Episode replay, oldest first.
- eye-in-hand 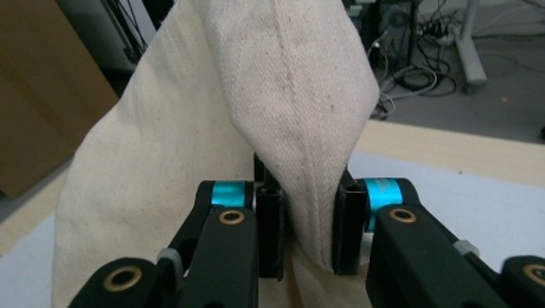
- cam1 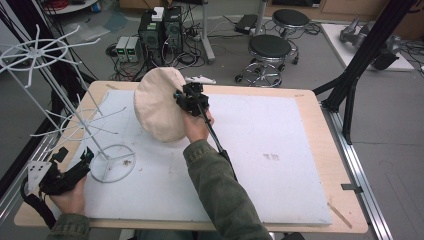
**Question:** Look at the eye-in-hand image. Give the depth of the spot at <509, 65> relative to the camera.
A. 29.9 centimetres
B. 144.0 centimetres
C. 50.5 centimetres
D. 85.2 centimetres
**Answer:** B

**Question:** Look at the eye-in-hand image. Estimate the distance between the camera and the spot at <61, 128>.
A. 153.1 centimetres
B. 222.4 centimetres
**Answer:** A

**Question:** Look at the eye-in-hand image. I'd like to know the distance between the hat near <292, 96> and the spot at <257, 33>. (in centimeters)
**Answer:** 1.8 centimetres

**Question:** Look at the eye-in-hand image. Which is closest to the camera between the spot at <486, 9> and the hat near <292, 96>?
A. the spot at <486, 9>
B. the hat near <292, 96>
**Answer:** B

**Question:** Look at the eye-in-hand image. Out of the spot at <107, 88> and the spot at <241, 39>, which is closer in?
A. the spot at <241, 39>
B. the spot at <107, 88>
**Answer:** A

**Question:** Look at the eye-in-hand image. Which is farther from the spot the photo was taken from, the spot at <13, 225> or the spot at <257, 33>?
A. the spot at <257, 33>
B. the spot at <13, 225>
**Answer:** B

